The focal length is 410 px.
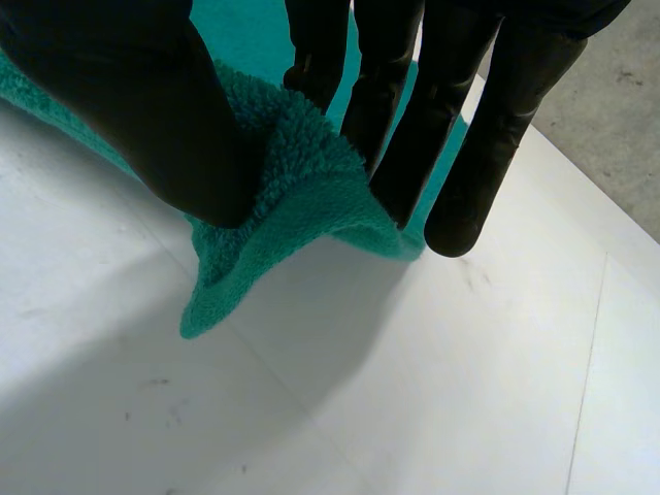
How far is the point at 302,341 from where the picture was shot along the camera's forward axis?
0.17 metres

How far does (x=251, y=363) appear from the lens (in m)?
0.16

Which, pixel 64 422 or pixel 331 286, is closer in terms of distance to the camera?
pixel 64 422

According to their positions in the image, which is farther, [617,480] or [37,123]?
[617,480]

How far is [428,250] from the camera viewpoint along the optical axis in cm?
25.4

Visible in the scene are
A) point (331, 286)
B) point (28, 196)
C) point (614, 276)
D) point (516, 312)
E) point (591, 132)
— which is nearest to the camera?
point (28, 196)

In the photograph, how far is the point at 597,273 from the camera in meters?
0.36

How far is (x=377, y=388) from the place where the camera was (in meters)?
0.18

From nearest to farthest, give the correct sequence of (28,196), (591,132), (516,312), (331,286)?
(28,196) → (331,286) → (516,312) → (591,132)

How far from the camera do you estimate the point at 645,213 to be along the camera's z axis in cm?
52.3

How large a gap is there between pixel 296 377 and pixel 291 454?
2.8 cm

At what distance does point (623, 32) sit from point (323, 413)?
55.5 cm

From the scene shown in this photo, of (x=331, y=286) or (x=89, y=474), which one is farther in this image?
(x=331, y=286)

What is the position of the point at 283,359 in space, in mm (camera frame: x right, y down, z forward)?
(-17, 46, 163)

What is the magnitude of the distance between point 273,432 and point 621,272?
0.40m

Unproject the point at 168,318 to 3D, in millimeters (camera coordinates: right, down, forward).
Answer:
(-58, 27, 150)

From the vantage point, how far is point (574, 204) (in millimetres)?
446

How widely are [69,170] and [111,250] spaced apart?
4.1 centimetres

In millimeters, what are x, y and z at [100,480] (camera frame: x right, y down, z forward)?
(-64, 67, 114)

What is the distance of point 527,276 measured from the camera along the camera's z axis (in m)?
0.29

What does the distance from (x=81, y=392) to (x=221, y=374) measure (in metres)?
0.04

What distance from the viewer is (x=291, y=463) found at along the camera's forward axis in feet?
0.47

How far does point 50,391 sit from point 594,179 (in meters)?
0.62
